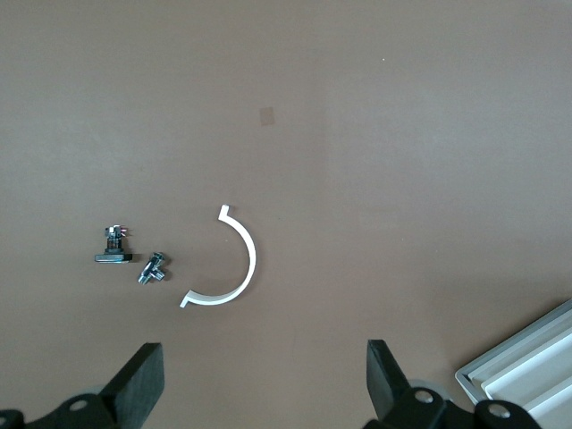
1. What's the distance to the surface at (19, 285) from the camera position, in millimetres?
It's roughly 627 millimetres from the lens.
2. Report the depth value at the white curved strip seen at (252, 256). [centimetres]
Its depth is about 60.3 centimetres.
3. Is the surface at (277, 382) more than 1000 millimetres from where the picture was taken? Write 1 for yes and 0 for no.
0
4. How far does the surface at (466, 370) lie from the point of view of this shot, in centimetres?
Maybe 60.9 centimetres.
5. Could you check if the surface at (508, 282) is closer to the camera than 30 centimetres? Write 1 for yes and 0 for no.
0
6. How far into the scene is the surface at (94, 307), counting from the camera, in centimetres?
Approximately 62.8 centimetres.
